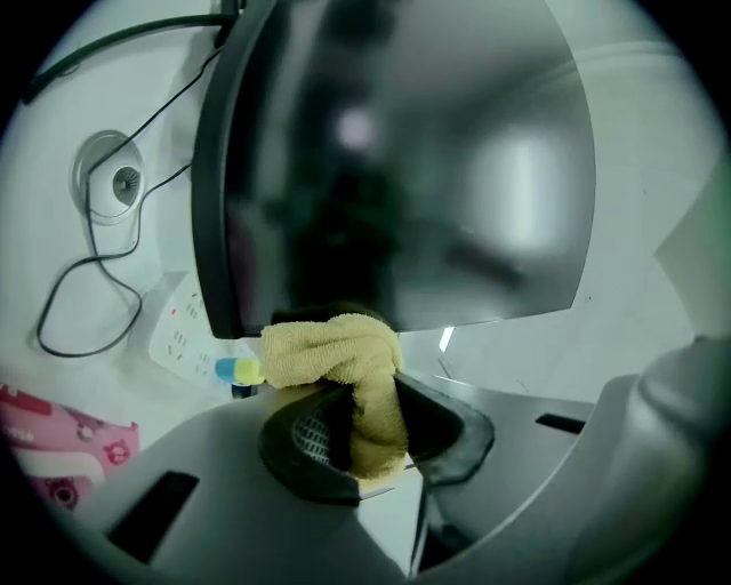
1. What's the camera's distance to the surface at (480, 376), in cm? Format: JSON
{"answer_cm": 264.3}
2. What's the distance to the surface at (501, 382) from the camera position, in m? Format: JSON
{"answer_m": 2.193}
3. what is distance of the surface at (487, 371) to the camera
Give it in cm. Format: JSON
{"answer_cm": 251.5}
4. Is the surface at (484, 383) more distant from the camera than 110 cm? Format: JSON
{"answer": true}
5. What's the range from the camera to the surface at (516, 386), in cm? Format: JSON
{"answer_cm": 191.4}
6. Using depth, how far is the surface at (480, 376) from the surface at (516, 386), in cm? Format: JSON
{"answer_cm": 76.3}
